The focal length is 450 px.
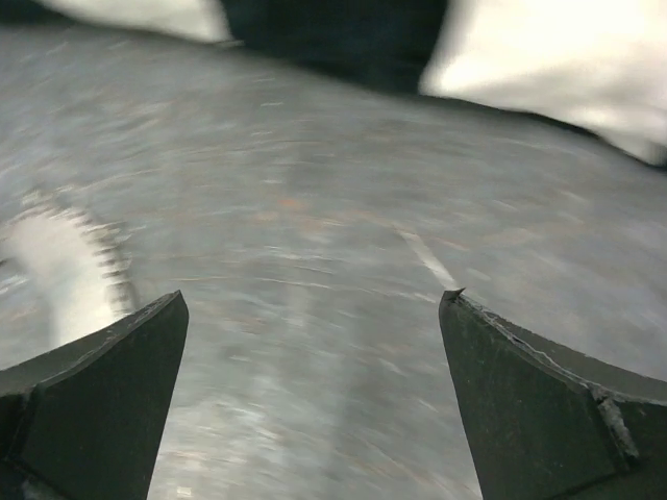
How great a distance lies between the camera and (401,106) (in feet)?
1.069

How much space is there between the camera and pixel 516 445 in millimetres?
94

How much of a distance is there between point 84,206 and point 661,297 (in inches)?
14.60

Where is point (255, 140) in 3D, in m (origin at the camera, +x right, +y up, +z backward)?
(-0.057, 0.080, -0.326)

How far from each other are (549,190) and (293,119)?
18.1cm

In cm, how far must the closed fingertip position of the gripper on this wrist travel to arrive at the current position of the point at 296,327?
12.2

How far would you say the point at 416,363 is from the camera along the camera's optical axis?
25.3cm

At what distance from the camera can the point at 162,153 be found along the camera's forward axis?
0.329m

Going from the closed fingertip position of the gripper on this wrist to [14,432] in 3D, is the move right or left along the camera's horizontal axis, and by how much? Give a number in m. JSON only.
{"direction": "left", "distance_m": 0.039}

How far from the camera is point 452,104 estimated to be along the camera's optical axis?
12.72 inches

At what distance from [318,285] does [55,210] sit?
0.202m

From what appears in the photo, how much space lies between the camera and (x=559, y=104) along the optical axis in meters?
0.271

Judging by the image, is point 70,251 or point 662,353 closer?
point 662,353

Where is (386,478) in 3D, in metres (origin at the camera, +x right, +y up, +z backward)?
(0.027, -0.117, -0.230)

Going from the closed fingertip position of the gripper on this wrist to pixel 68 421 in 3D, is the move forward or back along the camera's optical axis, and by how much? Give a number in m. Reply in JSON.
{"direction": "back", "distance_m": 0.072}

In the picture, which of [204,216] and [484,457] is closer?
[484,457]

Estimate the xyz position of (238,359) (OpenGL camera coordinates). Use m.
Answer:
(-0.056, -0.064, -0.262)

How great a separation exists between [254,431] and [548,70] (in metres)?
0.253

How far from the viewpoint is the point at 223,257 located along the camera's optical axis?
11.40 inches

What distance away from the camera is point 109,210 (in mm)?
312

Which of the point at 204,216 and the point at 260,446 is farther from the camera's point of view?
the point at 204,216

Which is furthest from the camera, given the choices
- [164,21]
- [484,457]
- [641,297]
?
[164,21]

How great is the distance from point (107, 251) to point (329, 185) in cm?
15.7

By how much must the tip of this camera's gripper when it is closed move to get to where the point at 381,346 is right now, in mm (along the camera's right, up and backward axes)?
(35, -38, -109)

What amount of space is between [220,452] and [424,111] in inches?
10.10

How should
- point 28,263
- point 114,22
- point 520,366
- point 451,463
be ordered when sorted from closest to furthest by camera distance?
1. point 520,366
2. point 451,463
3. point 28,263
4. point 114,22

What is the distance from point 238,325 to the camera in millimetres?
270
